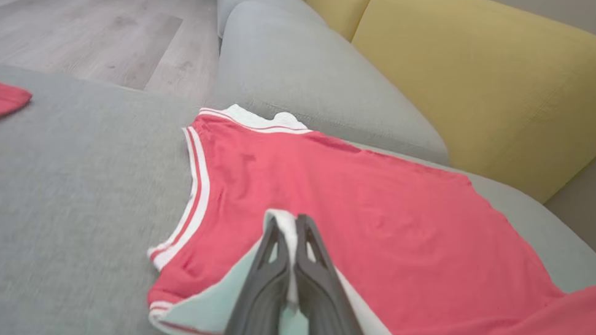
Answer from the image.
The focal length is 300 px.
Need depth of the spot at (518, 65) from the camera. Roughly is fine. 72 cm.
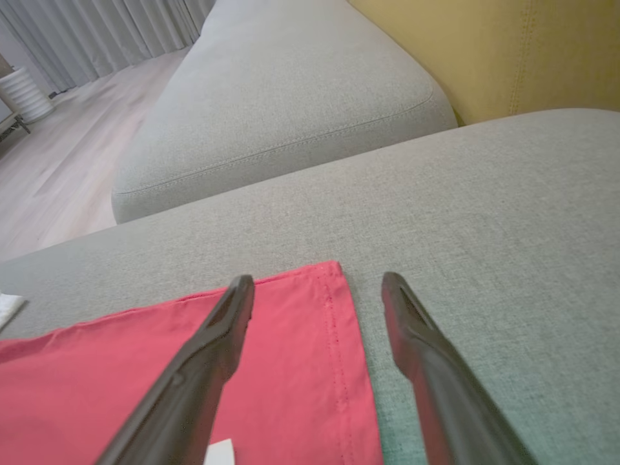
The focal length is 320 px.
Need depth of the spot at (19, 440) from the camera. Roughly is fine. 16 cm.
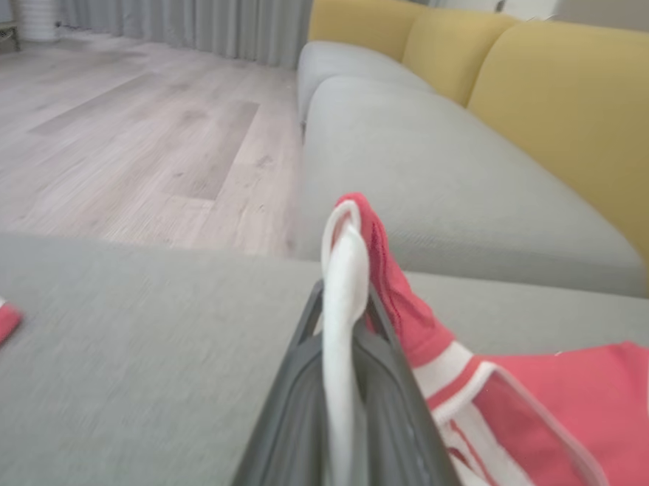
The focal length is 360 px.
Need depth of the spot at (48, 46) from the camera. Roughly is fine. 243 cm.
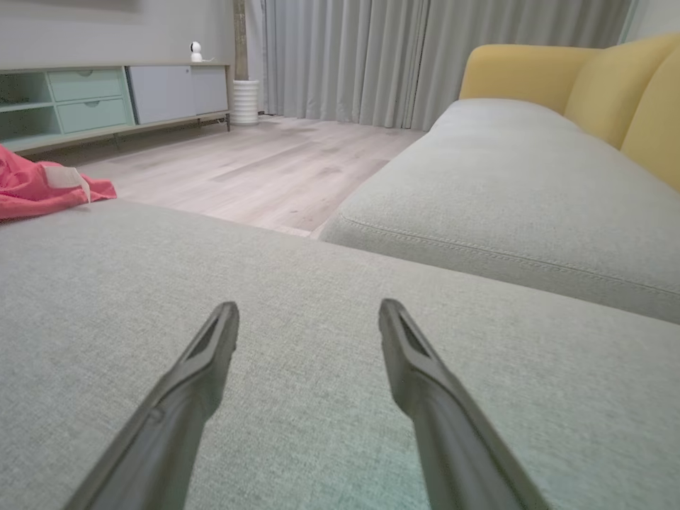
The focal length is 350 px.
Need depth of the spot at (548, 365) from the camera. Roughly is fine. 19 cm.
